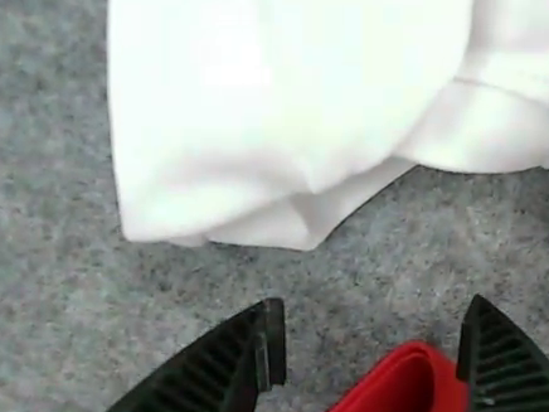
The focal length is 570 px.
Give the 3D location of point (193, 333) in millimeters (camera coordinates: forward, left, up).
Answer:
(140, 20, -31)

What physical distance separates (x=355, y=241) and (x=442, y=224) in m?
0.022

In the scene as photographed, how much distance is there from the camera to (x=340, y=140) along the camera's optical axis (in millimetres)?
92

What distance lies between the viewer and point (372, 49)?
0.298 feet

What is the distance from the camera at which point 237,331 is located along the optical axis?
115 millimetres

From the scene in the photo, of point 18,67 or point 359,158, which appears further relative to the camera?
point 18,67

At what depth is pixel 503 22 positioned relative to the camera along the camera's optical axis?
0.370ft

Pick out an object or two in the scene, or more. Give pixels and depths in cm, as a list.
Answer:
- crumpled white shirt [423,51]: 9.2 cm

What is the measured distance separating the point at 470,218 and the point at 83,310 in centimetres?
9.5

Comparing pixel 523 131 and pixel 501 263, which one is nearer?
pixel 523 131

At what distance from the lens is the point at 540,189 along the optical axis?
0.449ft

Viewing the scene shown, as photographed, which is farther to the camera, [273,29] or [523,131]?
[523,131]

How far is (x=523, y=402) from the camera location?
9.1 centimetres

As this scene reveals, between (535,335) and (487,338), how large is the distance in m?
0.042

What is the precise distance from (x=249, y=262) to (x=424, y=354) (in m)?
0.049

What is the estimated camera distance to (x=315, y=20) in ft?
0.292

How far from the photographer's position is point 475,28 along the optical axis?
0.115m

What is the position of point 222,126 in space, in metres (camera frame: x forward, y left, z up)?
(0.090, 0.008, 0.012)
